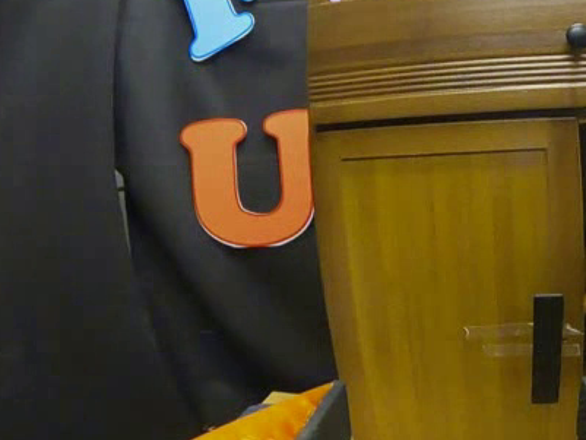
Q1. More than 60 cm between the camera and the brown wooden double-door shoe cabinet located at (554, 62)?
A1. No.

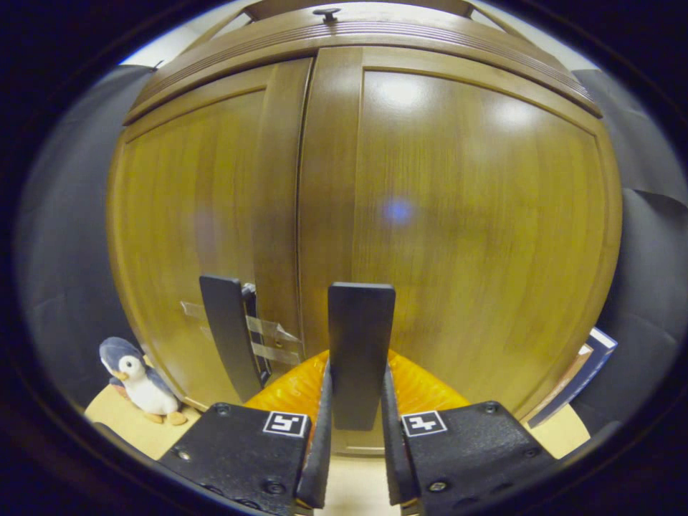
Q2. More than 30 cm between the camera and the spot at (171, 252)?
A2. No.

